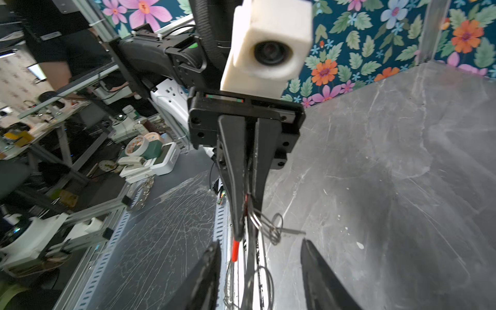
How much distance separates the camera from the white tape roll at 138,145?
around 719 mm

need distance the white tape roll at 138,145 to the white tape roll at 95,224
around 295 mm

